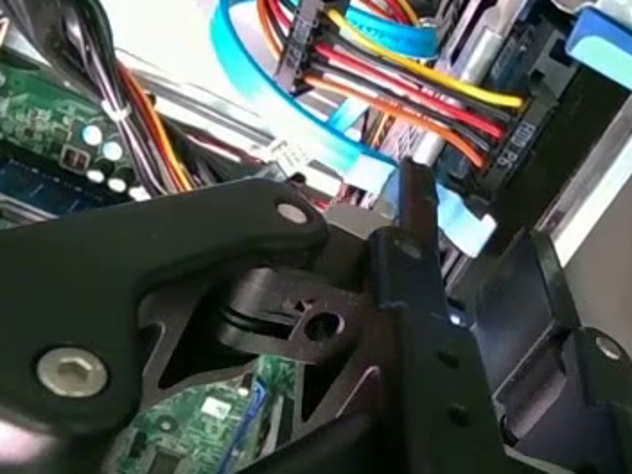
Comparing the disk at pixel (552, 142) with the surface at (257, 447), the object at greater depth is the surface at (257, 447).
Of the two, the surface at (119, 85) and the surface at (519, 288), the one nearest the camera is the surface at (519, 288).
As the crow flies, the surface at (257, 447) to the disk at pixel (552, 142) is 22.7cm.
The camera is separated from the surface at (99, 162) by 31.3cm.
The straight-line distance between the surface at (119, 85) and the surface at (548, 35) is 14.7cm.
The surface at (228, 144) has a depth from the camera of 31.9cm.
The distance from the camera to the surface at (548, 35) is 14.4cm.
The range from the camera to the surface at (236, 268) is 10.0cm.
